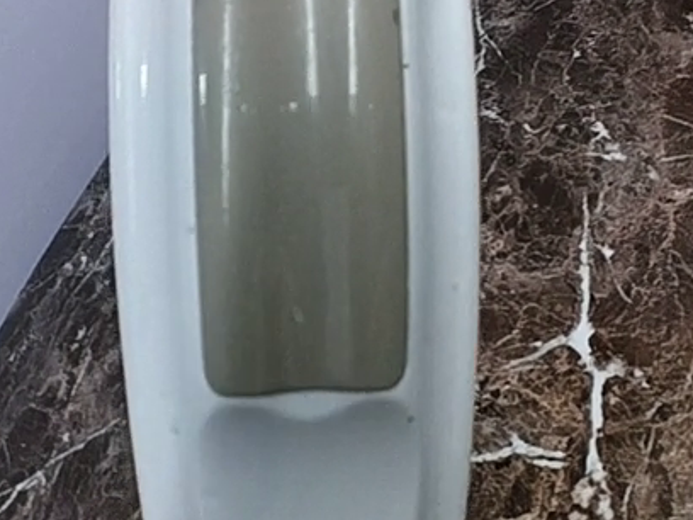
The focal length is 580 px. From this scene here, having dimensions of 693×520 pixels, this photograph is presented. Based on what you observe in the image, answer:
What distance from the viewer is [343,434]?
6.8 cm

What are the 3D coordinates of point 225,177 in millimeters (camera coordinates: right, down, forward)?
(-13, -9, 62)

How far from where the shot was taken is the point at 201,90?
0.061 m

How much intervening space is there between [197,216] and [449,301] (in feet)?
0.103

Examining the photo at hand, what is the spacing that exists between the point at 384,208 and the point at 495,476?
9.62 inches

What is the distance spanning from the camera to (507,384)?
299 millimetres

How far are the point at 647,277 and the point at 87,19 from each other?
0.762m

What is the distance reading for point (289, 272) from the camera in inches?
2.52

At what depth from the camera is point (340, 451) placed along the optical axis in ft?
0.225

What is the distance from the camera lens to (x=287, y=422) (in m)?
0.067

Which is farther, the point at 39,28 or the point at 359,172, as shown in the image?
the point at 39,28

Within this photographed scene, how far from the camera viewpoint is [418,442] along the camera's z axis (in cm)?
7.1

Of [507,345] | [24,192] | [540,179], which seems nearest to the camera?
[507,345]

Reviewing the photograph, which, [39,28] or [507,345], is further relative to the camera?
[39,28]

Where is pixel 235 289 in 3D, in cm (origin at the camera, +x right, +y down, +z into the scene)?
(-1.2, 0.3, 6.4)

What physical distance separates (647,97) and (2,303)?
69.3cm

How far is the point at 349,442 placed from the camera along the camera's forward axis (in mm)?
69

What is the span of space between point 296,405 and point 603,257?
29.5 centimetres

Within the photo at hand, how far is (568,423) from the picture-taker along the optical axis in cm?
27.0

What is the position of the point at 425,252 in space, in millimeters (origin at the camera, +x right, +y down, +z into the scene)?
(9, -1, 68)

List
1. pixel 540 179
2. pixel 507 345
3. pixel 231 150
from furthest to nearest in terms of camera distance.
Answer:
pixel 540 179 → pixel 507 345 → pixel 231 150

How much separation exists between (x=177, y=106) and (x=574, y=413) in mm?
267
